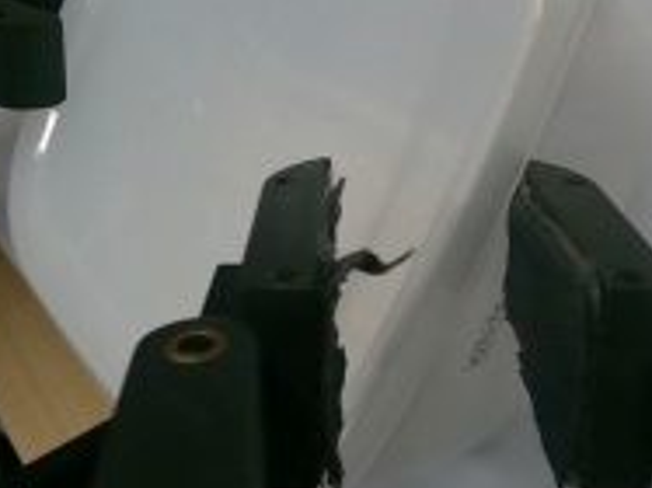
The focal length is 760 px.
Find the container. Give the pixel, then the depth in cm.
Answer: (287, 8), 14.0cm
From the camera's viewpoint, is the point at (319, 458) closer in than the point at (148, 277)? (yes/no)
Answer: Yes
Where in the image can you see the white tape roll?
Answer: Not in this picture
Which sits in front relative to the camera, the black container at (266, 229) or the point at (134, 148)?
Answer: Not found
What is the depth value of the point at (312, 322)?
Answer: 7.4cm
